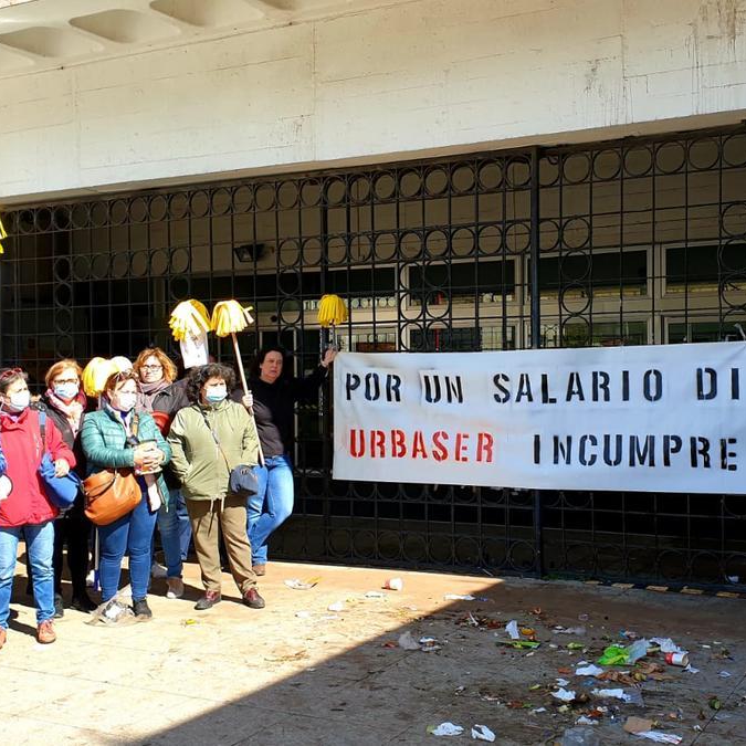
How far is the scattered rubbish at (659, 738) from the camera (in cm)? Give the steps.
Endpoints: (638, 733), (682, 742)
Actual size ~ 20.1 cm
Apparent size = sqrt((682 - 638)**2 + (742 - 733)**2) = 45 px
Focal length ~ 950 px
Distance from the camera = focal length * actual size / apparent size = 950 * 20.1 / 45 = 424.3 cm
